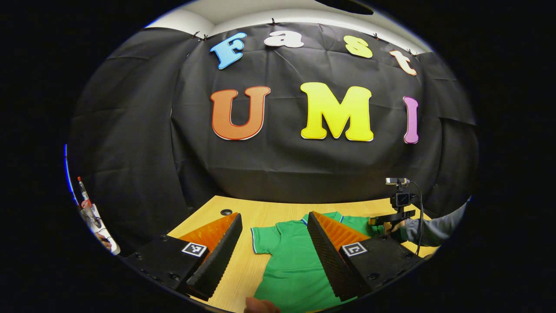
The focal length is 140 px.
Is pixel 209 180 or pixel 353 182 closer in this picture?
pixel 353 182

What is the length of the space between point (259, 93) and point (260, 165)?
1.325 feet

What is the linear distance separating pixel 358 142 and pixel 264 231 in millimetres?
558

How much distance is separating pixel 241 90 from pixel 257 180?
0.53 metres

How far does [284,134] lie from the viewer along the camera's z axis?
602mm

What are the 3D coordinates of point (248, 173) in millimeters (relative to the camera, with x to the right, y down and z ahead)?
(-134, 79, 639)

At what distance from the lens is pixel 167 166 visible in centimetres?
60.4

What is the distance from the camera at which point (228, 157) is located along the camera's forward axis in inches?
25.44

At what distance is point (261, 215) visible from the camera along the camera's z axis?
516mm

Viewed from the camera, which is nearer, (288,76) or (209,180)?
(288,76)

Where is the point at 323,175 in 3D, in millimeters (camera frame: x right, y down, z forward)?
(204, 83, 586)

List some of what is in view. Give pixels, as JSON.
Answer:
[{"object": "grey sleeve", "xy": [430, 230]}, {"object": "shirt", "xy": [295, 269]}]

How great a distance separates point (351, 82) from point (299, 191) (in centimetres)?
67.9

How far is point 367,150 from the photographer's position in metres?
0.54

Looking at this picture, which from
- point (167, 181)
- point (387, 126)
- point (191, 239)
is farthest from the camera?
point (167, 181)

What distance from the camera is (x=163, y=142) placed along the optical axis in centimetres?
57.5

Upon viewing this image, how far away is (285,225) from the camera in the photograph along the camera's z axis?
16.35 inches

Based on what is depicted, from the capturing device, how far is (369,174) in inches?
21.89
